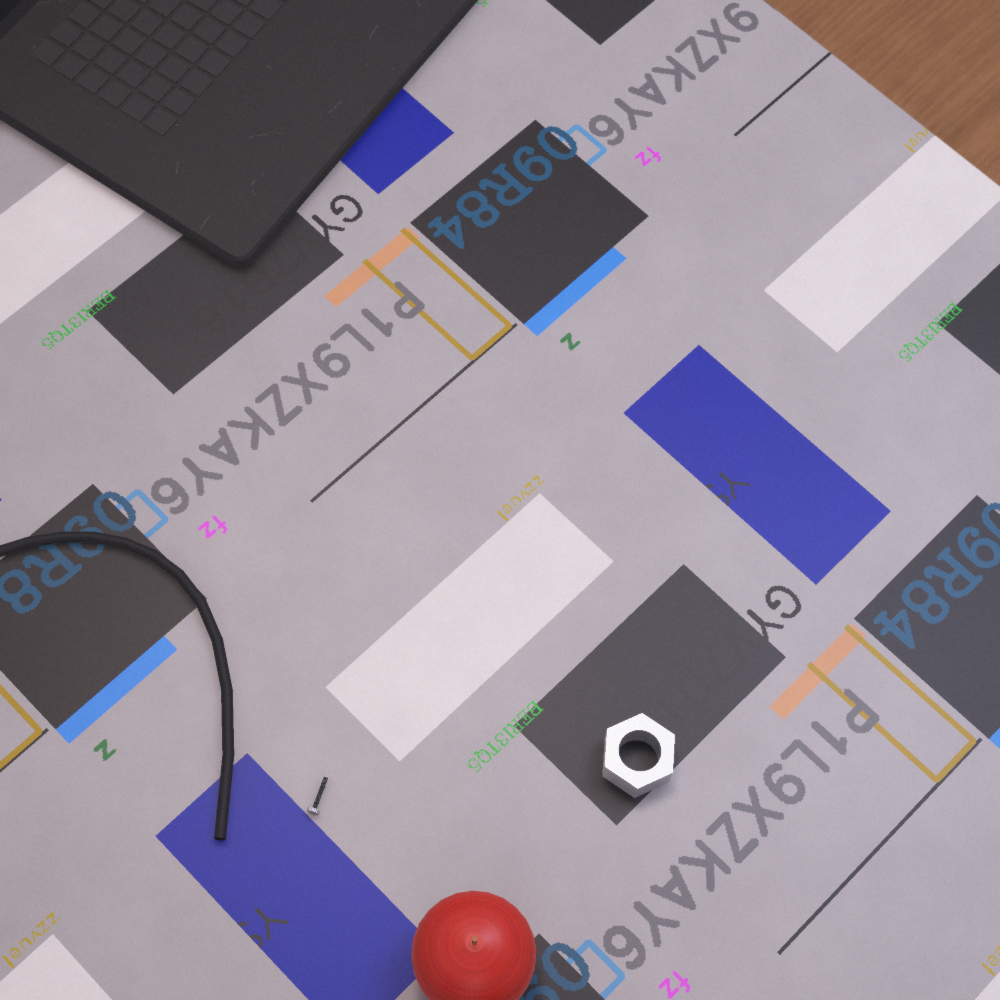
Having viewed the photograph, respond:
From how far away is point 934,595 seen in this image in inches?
46.31

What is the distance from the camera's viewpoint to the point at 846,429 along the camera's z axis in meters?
1.22

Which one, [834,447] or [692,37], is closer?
[834,447]

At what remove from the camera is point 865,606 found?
117.2 cm

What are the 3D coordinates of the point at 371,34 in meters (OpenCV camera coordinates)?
(-0.086, -0.313, 1.318)

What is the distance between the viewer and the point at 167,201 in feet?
4.14

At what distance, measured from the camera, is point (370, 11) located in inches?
52.18

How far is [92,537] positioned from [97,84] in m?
0.32

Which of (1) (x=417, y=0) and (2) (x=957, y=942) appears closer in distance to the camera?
(2) (x=957, y=942)

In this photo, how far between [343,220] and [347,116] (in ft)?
0.24

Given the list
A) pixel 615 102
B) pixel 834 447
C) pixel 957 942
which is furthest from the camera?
pixel 615 102

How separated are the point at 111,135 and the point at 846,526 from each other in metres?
0.54

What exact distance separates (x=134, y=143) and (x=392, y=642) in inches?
15.01

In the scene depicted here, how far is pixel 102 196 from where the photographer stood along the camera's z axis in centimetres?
127.5

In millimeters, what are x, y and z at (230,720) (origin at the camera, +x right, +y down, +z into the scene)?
(-155, 127, 1128)

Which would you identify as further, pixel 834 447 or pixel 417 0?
pixel 417 0

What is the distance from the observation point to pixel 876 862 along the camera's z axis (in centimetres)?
111.0

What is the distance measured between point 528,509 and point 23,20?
1.592 feet

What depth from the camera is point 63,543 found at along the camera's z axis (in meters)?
1.18

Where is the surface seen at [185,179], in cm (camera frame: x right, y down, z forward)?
(-20.3, -20.7, 126.8)

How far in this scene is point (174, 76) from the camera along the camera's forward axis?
1299mm

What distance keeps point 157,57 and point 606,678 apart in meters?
0.52

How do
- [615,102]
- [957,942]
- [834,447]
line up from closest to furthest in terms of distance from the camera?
[957,942]
[834,447]
[615,102]
